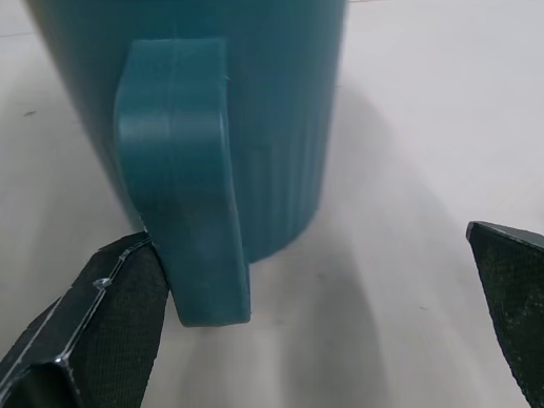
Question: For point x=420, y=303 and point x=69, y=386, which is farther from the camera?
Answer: When point x=420, y=303 and point x=69, y=386 are compared by camera distance, the farther is point x=420, y=303.

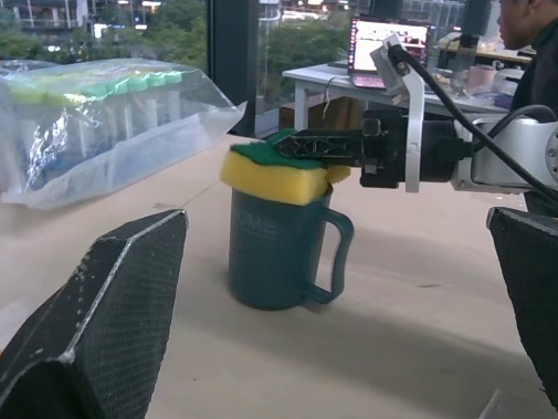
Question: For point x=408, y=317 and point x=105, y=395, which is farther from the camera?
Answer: When point x=408, y=317 and point x=105, y=395 are compared by camera distance, the farther is point x=408, y=317.

